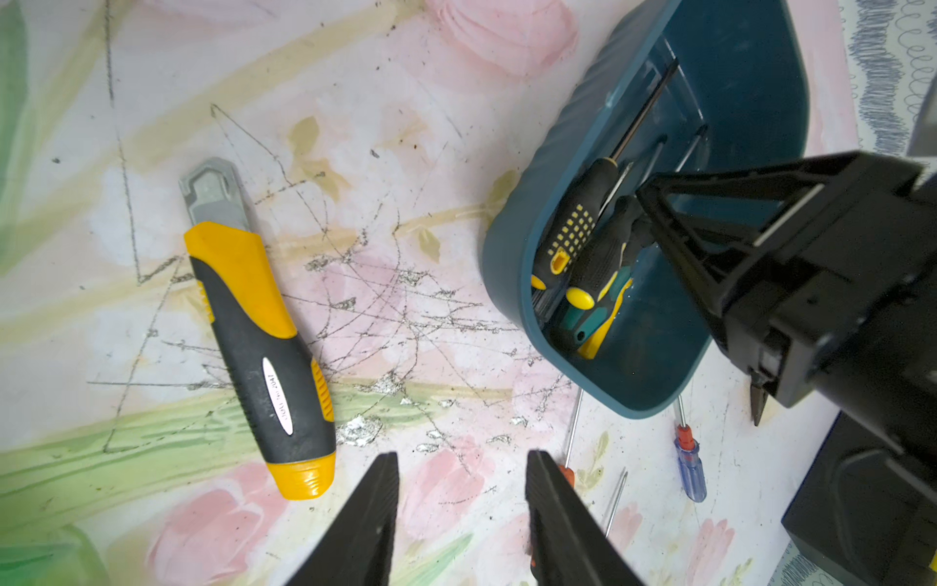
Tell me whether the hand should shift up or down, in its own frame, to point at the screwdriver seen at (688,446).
You'd move down.
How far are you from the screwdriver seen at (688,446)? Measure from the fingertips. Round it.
That's about 34 centimeters.
